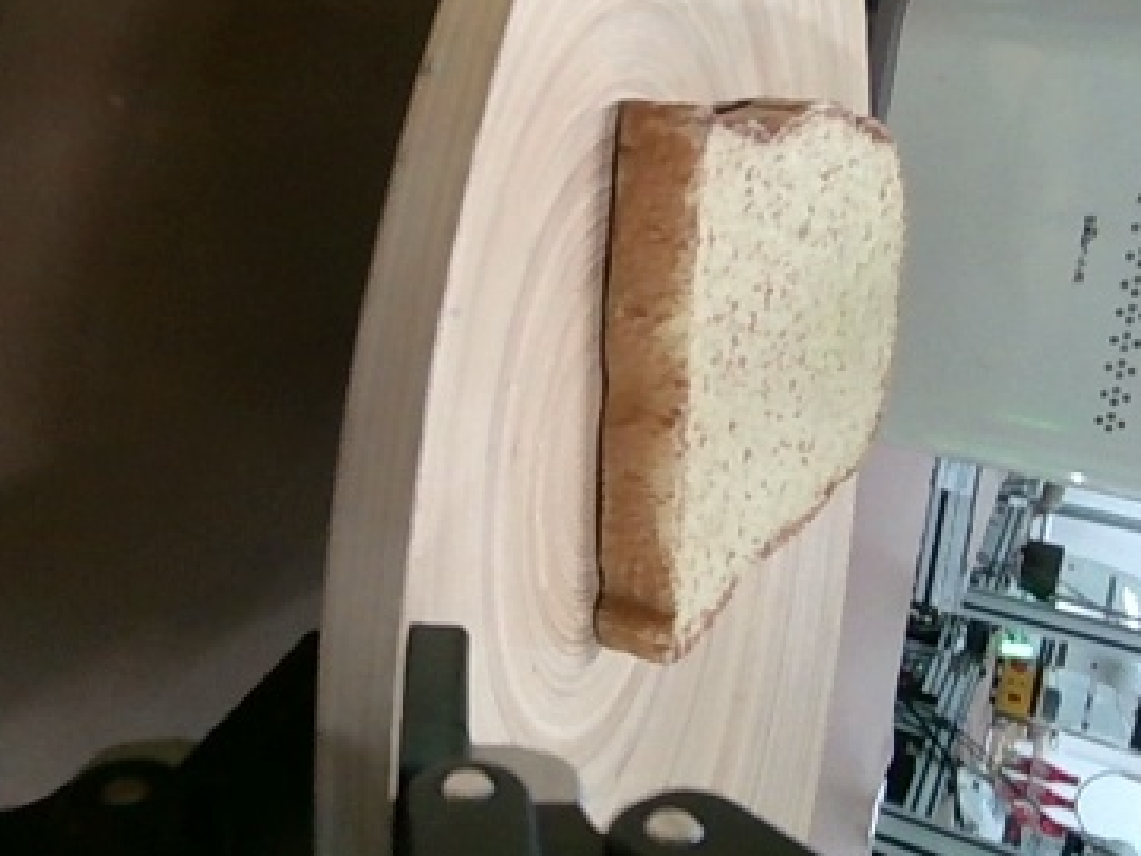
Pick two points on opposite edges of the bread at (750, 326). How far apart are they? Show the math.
Actual size ≈ 10.7 cm
Edges: (733, 590), (765, 102)
Size in pixels = √((765 - 733)² + (590 - 102)²) = 489 px
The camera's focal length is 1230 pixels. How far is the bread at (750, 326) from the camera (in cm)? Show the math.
Depth = focal length · actual size / size in pixels = 1230 · 10.7 / 489 = 26.9 cm
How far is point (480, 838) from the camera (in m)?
0.108
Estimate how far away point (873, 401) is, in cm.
34.6
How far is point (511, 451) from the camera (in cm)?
21.0
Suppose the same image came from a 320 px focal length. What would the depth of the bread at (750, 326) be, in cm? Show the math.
Depth = focal length · actual size / size in pixels = 320 · 10.7 / 489 = 7.0 cm
